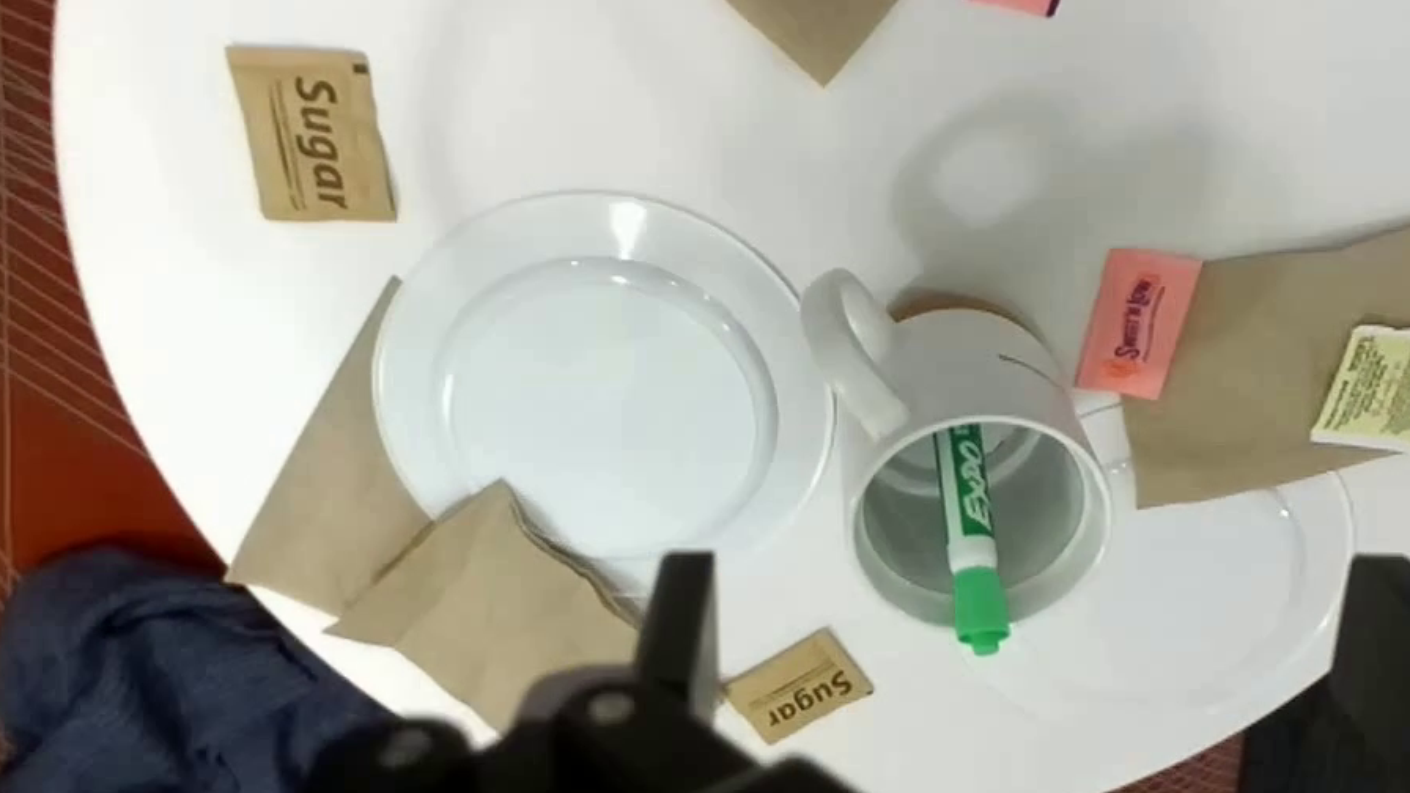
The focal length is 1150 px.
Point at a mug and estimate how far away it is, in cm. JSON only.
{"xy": [941, 370], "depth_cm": 38.6}
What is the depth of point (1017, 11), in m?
0.403
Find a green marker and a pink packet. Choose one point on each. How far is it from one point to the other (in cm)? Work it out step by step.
Green marker: at (962, 457), depth ≈ 41.4 cm
Pink packet: at (1151, 279), depth ≈ 45.5 cm
Difference across the image ≈ 10.6 cm
Depth difference = 45.5 - 41.4 = 4.1 cm
Straight-line distance = sqrt(difference across the image^2 + depth difference^2) = sqrt(10.6^2 + 4.1^2) = 11.4 cm
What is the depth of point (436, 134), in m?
0.419
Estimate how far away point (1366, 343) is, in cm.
47.1
